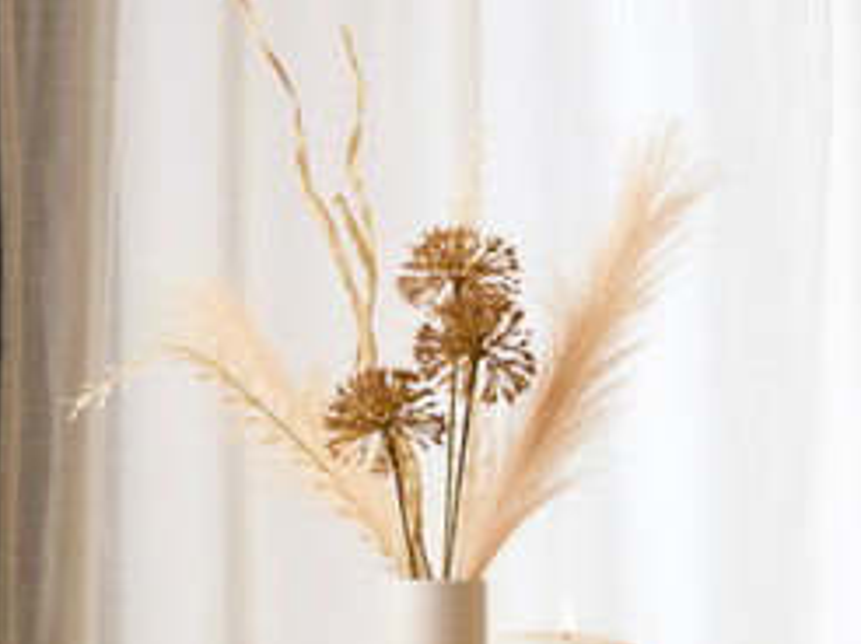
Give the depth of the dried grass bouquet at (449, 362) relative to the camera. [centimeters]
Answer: 175.2 cm or so.
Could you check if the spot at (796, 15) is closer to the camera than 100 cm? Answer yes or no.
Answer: no
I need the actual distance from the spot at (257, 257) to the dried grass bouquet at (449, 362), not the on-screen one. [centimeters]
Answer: Around 66.8 cm, point to point.
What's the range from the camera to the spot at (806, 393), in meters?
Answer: 2.442 m or so.
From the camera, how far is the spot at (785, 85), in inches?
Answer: About 95.8 in.
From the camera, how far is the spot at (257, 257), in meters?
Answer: 2.400 m, roughly.
